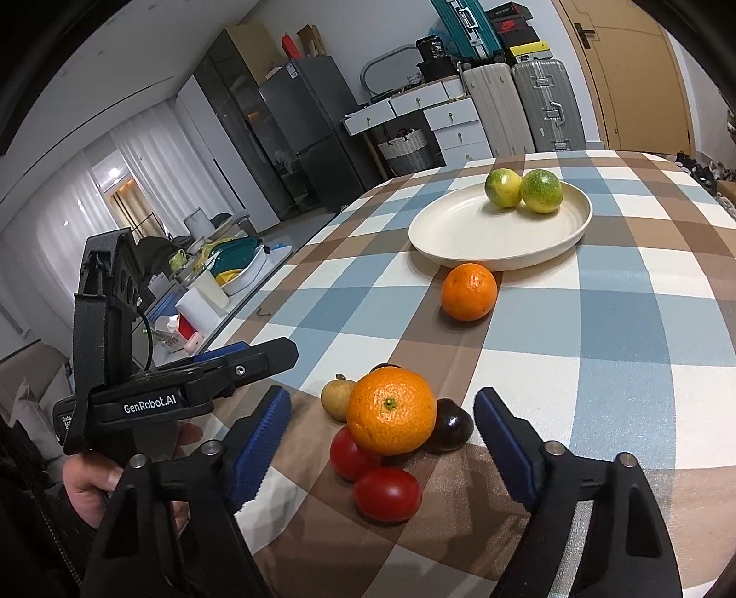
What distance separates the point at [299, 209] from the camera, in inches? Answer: Around 111.2 inches.
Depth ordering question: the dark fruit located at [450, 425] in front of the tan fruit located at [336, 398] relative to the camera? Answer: Yes.
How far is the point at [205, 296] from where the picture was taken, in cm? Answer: Around 67.4 centimetres.
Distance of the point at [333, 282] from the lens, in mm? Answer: Around 343 millimetres.
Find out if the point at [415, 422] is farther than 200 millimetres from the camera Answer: No.
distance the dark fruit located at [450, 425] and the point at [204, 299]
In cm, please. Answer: Around 76.4 centimetres.
